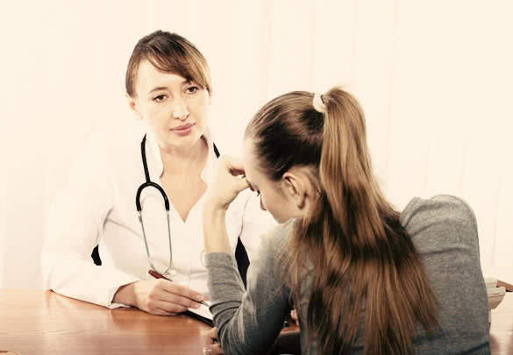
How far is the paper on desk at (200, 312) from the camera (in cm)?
152.4
